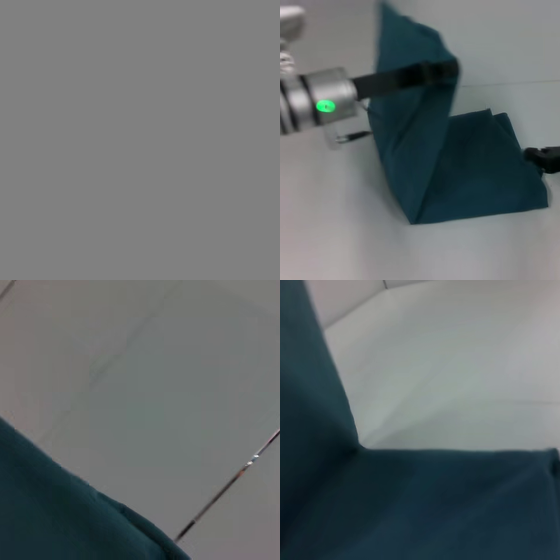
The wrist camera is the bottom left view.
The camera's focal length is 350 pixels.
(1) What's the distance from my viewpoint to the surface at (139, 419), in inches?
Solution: It's 31.4 inches away.
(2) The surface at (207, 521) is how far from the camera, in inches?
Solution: Its depth is about 27.9 inches.
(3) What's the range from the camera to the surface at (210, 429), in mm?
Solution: I'd say 744 millimeters.
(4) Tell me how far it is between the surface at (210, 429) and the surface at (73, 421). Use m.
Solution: My estimate is 0.323 meters.
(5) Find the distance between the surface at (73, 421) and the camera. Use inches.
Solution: Roughly 33.3 inches from the viewpoint.
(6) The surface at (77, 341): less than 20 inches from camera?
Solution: no
